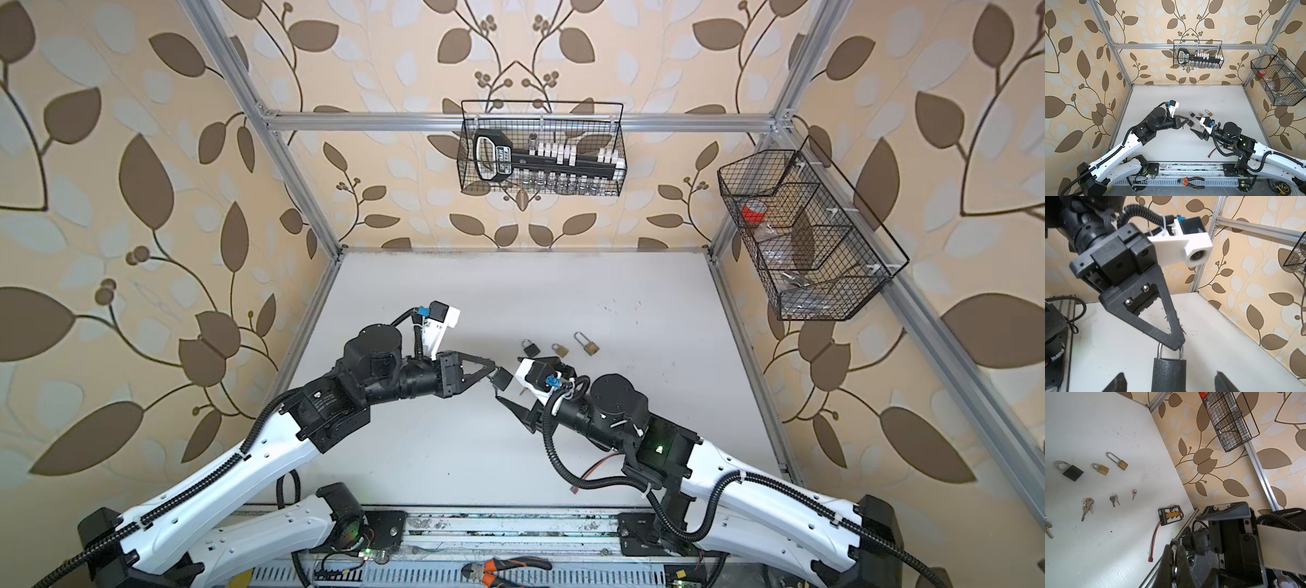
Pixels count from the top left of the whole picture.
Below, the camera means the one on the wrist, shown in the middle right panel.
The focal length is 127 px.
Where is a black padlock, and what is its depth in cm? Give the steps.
Location: (1168, 377)
Opposite edges: (1153, 368), (1185, 370)
Size in pixels = √((1185 − 1153)² + (370 − 368)²) = 32 px
Physical size ≈ 3.1 cm
Depth = focal length × physical size ÷ size in pixels = 127 × 3.1 ÷ 32 = 12.3 cm
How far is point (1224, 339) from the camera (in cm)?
57.5
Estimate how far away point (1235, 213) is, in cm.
65.0
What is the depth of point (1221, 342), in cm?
55.8
